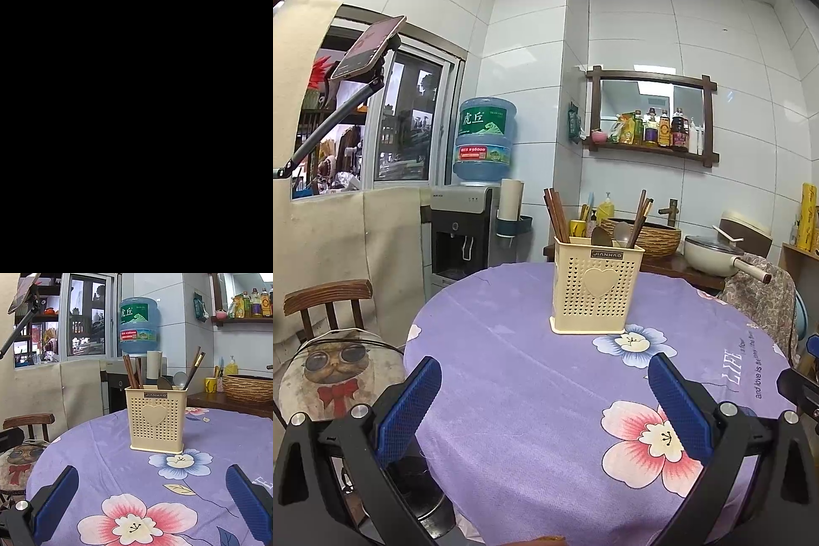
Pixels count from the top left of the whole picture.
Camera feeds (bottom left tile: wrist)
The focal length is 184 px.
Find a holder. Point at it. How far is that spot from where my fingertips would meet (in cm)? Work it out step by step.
Where the fingertips would meet: at (152, 463), depth ≈ 12.9 cm
Holder: at (157, 419), depth ≈ 42.1 cm
Forward = object depth - fingertip depth = 42.1 - 12.9 = 29.2 cm
Right of the fingertips ≈ 1.2 cm
Down from the fingertips ≈ -2.1 cm
Total distance = √(forward² + right² + down²) = √(29.2² + 1.2² + (-2.1)²) = 29.3 cm
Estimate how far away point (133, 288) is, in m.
1.288
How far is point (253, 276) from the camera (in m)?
0.938
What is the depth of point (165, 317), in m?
1.154
